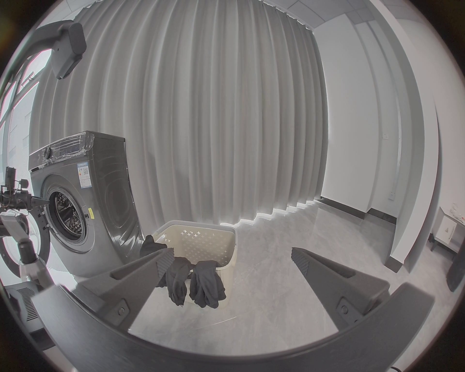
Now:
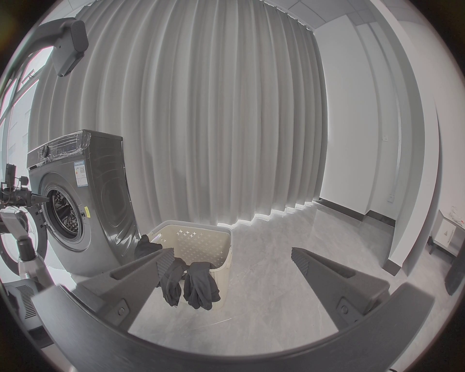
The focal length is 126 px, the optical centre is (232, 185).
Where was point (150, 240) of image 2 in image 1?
[155, 241]
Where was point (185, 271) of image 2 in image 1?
[191, 270]
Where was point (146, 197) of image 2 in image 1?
[149, 198]
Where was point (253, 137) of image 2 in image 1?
[255, 137]
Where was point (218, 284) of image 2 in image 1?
[224, 282]
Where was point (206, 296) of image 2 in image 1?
[213, 294]
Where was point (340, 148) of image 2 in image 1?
[341, 146]
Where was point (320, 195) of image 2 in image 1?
[321, 194]
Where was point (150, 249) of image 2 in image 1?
[154, 249]
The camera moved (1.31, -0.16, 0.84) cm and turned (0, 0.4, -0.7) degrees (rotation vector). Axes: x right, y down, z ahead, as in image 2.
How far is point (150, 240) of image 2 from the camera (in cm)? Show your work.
In image 1: (155, 241)
Lens distortion: too large to triangulate
Estimated depth: about 48.0 cm
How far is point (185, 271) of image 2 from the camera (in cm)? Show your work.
In image 1: (191, 270)
Lens distortion: too large to triangulate
Estimated depth: about 36.0 cm
